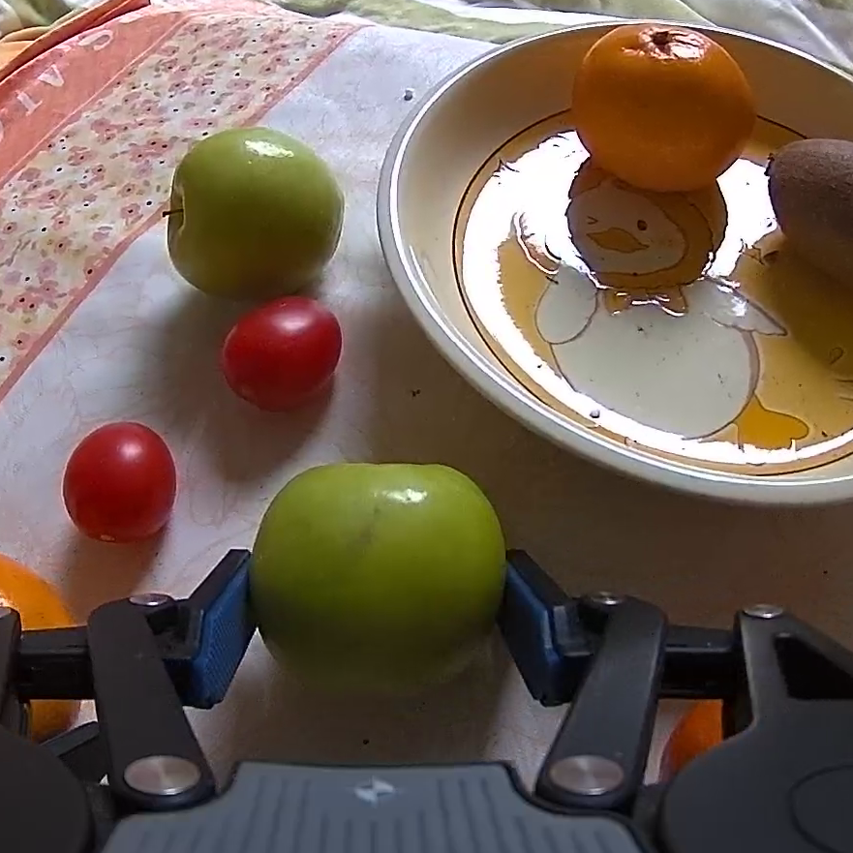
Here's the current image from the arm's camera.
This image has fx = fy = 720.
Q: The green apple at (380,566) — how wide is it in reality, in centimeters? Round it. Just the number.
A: 4
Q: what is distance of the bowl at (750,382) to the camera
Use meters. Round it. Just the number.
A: 0.18
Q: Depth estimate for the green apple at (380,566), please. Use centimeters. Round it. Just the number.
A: 11
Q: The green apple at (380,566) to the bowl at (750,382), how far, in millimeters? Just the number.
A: 125
